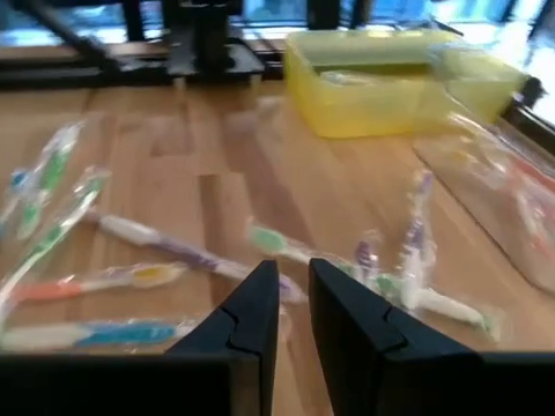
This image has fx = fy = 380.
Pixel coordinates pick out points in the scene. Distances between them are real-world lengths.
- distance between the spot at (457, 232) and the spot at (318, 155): 6 in.
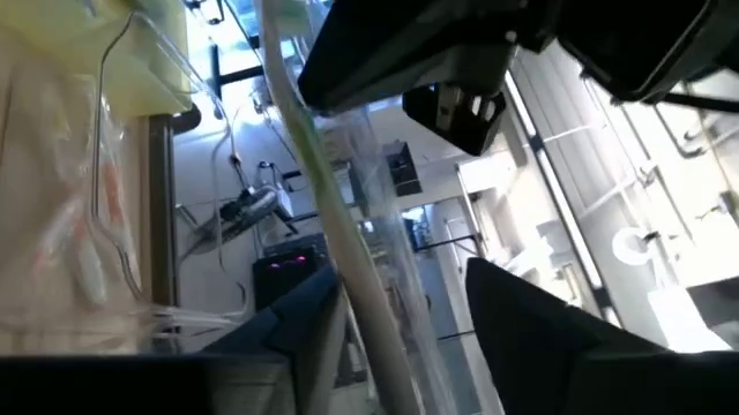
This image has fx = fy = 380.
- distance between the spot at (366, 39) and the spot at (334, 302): 3 in.
